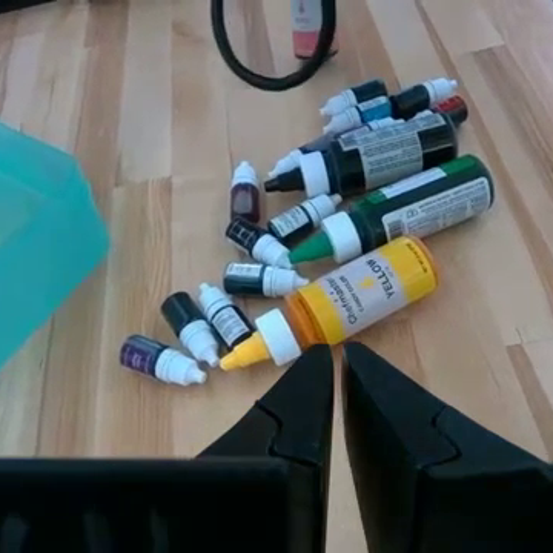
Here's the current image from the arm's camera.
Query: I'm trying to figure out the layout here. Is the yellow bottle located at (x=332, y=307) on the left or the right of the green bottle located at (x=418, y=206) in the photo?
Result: left
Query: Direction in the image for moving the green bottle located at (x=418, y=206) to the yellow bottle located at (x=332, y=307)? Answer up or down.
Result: down
